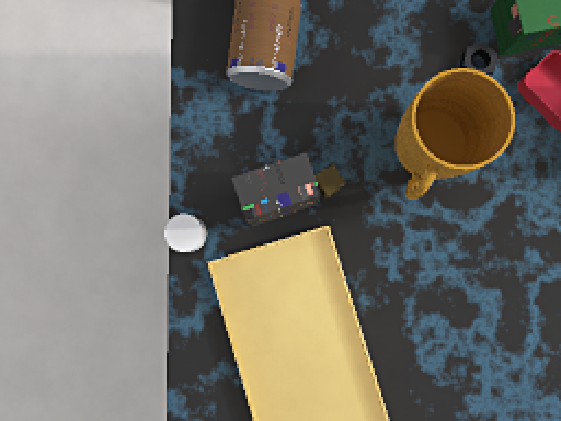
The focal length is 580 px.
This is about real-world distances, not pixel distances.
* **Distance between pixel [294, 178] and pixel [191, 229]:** 5 in
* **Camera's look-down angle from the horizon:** 86°
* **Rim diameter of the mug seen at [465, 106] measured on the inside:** 3 in
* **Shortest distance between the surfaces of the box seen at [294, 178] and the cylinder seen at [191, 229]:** 2 in
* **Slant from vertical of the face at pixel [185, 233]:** 89°
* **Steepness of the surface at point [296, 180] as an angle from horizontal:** 0°
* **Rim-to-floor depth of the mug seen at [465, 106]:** 4 in
